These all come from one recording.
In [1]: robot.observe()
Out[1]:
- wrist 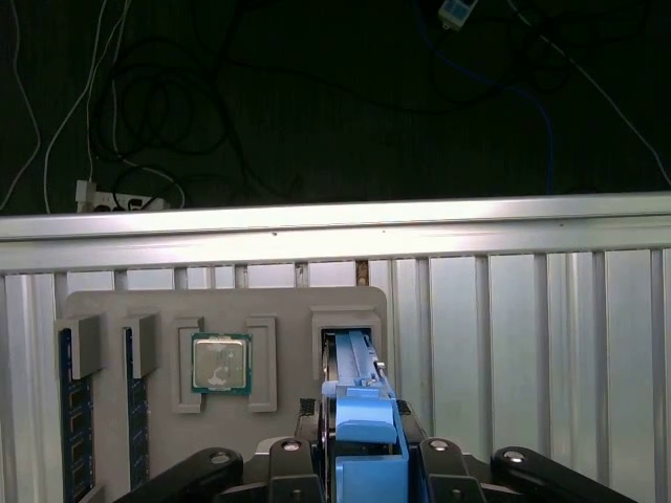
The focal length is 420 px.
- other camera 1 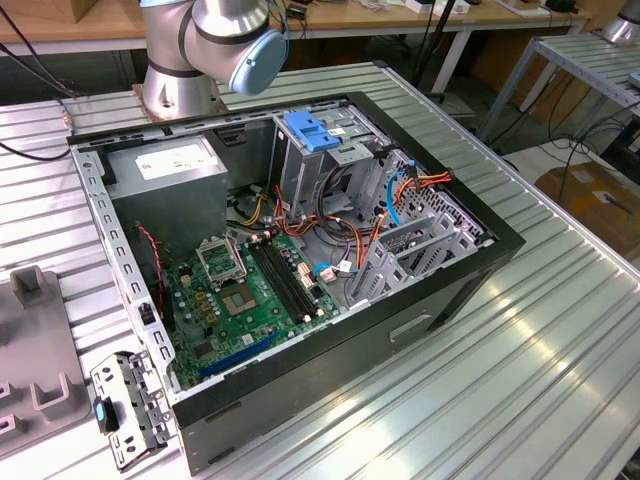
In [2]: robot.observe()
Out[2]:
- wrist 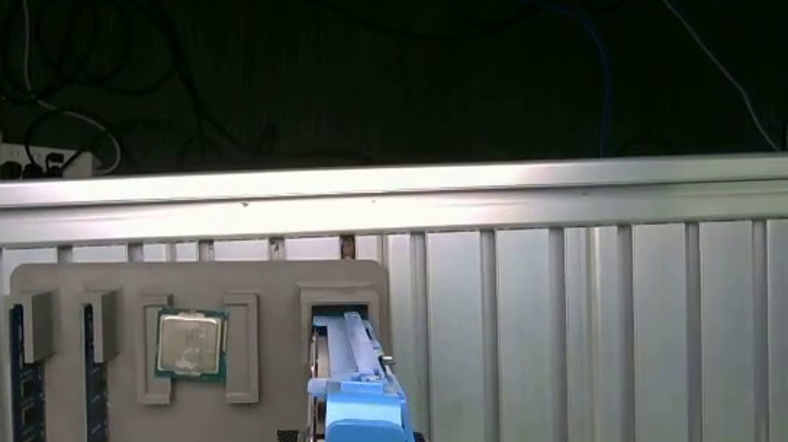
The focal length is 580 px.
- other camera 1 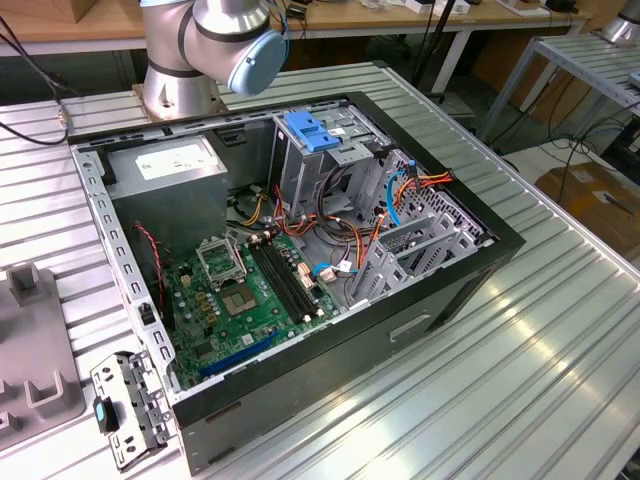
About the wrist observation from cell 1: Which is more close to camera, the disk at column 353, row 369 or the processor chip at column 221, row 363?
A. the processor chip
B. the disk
B
